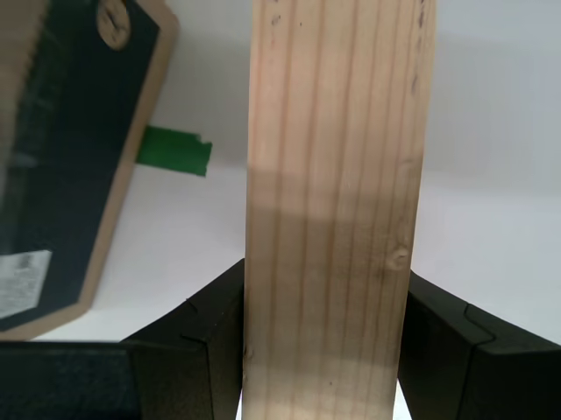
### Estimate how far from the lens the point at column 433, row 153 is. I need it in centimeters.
It's 20.5 centimeters away.

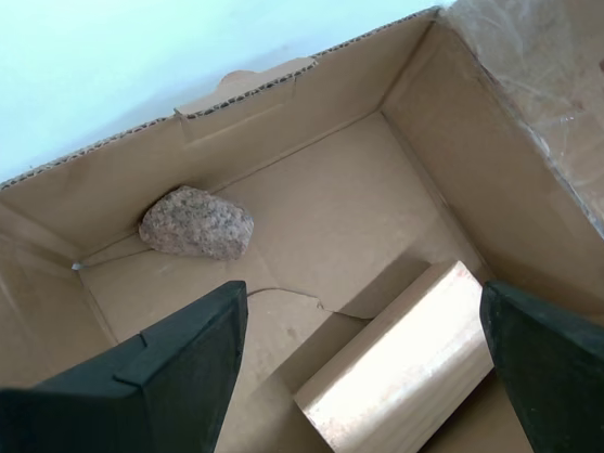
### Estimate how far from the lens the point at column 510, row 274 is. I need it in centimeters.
It's 28.0 centimeters away.

